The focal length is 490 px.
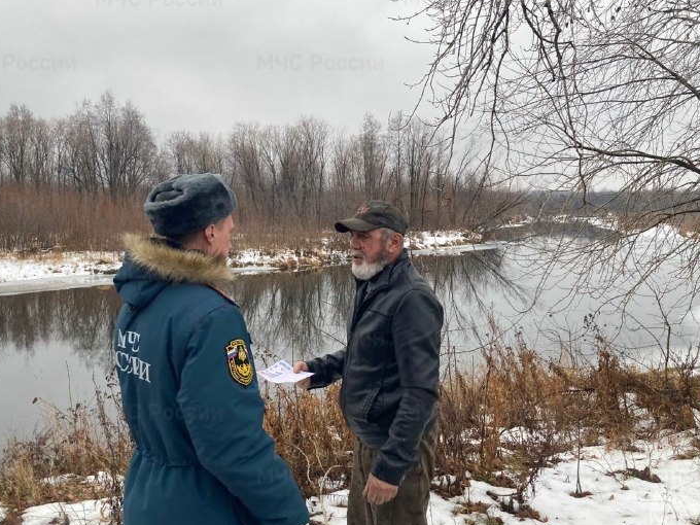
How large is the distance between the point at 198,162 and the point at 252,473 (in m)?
46.6

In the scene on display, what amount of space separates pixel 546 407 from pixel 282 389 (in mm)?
2924

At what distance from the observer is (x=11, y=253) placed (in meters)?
23.5

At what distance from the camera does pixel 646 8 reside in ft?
17.5

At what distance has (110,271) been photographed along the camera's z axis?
22.1 metres

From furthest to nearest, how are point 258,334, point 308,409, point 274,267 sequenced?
point 274,267, point 258,334, point 308,409

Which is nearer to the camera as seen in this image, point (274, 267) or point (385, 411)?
point (385, 411)

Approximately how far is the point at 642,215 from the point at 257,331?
823 centimetres

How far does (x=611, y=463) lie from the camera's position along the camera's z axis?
4036 millimetres

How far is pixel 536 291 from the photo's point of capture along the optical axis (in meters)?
5.65

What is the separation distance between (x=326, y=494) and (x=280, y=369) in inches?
63.4

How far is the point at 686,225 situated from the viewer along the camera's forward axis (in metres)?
6.00

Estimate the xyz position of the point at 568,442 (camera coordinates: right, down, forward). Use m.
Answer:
(2.08, 1.71, 4.63)

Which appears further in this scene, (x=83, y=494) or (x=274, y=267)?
(x=274, y=267)

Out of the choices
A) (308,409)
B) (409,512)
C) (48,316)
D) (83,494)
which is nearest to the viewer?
(409,512)

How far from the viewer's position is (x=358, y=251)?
2.35m

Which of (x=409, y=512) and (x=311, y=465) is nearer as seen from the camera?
(x=409, y=512)

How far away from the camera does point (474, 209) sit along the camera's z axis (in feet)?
13.2

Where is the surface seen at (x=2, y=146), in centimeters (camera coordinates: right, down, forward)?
(-2944, -980, 4134)

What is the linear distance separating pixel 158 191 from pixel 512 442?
160 inches

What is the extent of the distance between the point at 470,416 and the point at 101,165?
159 ft

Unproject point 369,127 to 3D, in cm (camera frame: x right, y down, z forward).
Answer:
(145, -1032, 3745)

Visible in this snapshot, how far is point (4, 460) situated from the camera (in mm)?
4863
